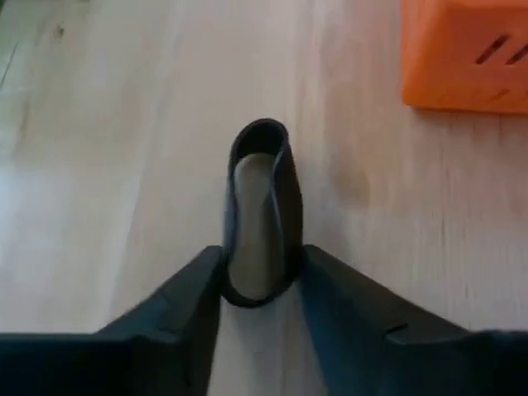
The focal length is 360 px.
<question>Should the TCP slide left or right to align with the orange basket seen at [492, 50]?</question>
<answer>right</answer>
